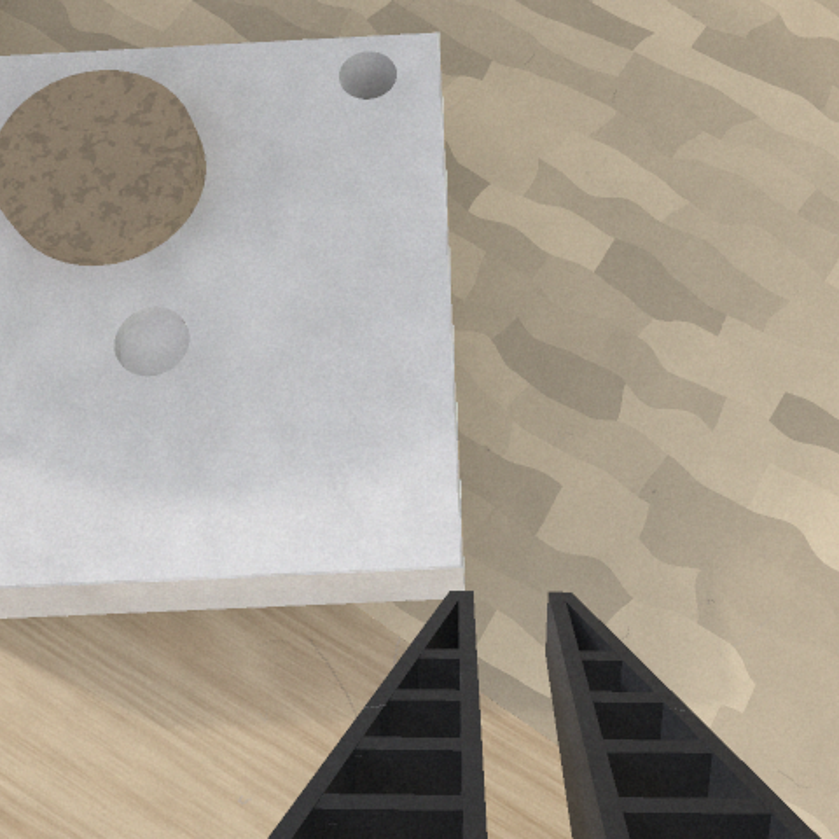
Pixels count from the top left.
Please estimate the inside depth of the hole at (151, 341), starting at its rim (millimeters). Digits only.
5

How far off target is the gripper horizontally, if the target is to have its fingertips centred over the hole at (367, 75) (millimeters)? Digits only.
147

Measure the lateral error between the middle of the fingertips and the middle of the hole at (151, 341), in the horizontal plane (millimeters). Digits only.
106

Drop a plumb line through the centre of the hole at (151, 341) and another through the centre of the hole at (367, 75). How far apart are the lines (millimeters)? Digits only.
86

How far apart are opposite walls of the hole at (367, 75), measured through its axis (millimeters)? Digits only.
15

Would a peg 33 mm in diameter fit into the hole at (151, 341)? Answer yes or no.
no

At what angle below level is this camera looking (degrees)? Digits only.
70

